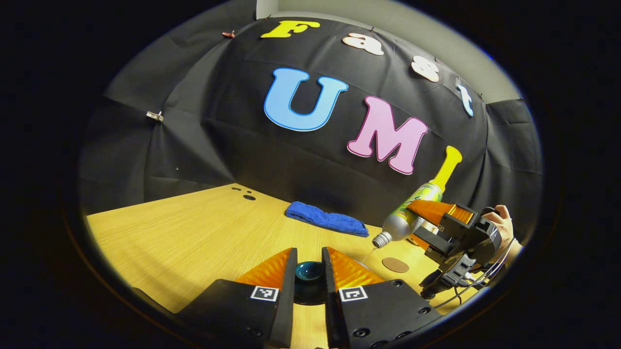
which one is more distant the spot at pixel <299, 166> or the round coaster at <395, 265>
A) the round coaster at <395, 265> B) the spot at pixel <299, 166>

B

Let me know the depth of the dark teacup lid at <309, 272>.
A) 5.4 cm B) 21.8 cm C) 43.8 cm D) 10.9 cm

D

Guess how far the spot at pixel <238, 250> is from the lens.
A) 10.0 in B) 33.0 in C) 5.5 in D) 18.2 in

A

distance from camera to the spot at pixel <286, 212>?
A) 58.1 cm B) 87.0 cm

A

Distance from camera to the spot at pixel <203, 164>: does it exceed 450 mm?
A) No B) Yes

B

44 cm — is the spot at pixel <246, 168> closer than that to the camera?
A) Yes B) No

B

